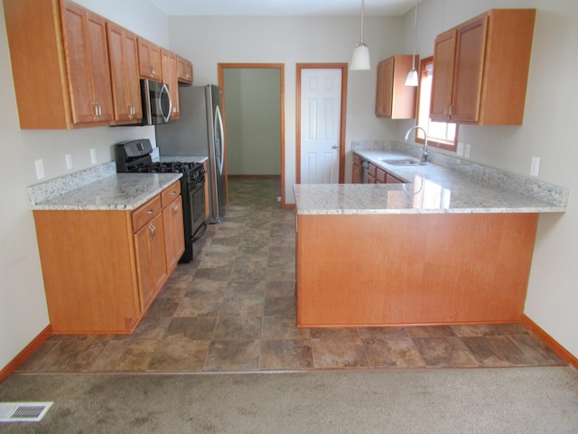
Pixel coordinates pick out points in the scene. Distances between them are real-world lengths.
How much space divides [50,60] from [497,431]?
312 cm

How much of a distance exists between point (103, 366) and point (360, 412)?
1.53 m

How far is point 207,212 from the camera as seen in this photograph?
16.9ft

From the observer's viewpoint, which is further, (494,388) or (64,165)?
(64,165)

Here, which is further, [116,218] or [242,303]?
[242,303]

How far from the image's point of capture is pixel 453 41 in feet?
10.4

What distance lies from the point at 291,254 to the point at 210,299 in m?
1.22

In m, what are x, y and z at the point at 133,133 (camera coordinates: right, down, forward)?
(-1.69, -0.91, 4.42)

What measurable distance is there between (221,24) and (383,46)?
2.30 meters

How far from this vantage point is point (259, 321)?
9.80ft

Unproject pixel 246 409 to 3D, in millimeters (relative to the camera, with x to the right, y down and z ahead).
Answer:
(-222, 994, 2105)

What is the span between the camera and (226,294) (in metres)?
3.44

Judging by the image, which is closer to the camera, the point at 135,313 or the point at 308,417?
the point at 308,417

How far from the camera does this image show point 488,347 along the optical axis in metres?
2.61

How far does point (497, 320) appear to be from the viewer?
9.50ft

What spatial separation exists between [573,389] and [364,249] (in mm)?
1371

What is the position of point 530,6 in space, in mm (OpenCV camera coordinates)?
(1657, -1440, 2789)

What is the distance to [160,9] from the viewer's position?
5.25 metres

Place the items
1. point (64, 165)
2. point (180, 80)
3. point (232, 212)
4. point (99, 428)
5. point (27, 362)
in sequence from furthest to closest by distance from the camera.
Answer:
point (232, 212) > point (180, 80) > point (64, 165) > point (27, 362) > point (99, 428)

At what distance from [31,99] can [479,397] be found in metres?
3.06

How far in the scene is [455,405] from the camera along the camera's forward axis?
212cm

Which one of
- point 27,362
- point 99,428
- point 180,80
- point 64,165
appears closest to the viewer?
point 99,428

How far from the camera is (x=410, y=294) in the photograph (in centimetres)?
282
